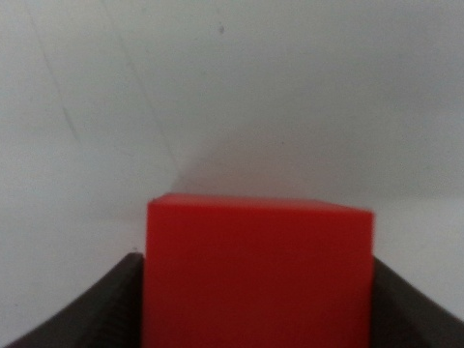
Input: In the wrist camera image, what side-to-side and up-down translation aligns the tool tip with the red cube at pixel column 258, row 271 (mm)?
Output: right by 2 mm / up by 16 mm
